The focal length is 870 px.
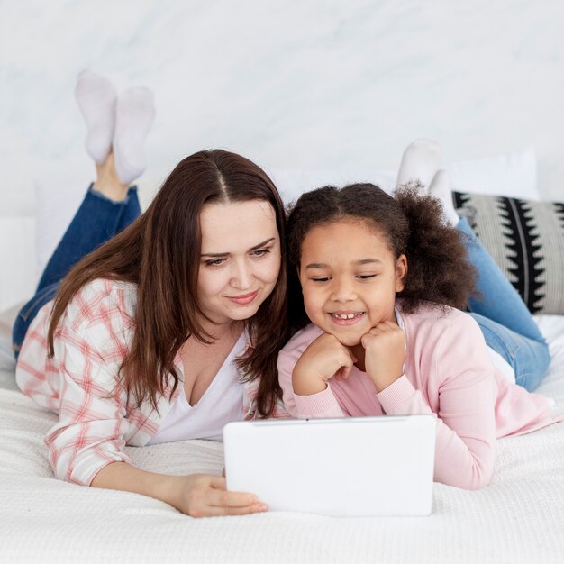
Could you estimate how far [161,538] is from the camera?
1.22m

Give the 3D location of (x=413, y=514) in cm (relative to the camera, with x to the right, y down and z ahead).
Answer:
(20, 35, 130)

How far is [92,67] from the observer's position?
3236 mm

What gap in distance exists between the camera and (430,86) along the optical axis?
329 cm

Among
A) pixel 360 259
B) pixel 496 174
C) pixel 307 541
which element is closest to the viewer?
pixel 307 541

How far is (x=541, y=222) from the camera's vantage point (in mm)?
2705

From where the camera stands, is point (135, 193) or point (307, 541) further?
point (135, 193)

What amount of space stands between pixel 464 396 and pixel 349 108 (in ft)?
6.42

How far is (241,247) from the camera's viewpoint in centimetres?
156

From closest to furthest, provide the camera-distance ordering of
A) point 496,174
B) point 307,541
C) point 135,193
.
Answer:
point 307,541 < point 135,193 < point 496,174

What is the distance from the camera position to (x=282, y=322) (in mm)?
1771

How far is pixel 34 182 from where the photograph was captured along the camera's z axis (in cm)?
295

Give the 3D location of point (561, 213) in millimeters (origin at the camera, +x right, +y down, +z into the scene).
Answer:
(891, -217, 2764)

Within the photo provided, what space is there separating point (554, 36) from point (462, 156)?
0.55m

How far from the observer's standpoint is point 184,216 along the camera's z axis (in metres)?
1.56

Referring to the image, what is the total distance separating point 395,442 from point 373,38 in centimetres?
232

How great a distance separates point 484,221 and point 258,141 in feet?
3.31

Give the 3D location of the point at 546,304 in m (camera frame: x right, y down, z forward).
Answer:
(0.81, 0.07, 2.64)

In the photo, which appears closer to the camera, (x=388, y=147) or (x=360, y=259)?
(x=360, y=259)

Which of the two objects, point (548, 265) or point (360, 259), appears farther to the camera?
point (548, 265)

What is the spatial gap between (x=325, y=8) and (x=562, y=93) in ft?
3.16

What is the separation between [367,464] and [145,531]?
33 cm

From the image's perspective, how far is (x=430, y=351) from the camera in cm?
160
